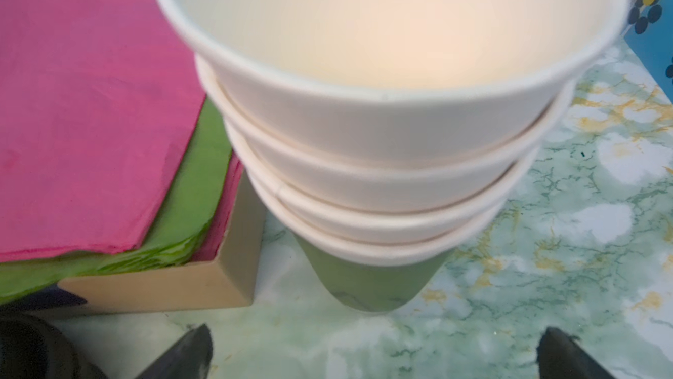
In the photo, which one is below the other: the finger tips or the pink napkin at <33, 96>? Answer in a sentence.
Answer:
In the photo, the finger tips are below the pink napkin at <33, 96>.
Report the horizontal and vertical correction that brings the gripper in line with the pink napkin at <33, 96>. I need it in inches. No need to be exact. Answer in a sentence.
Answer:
Depth aside, aligning with the pink napkin at <33, 96> needs a move of 7 inches to the left and 1 inch up.
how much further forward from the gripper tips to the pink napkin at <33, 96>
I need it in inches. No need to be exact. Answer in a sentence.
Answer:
The forward distance from the fingertips along the tool axis to the pink napkin at <33, 96> is 5 inches.
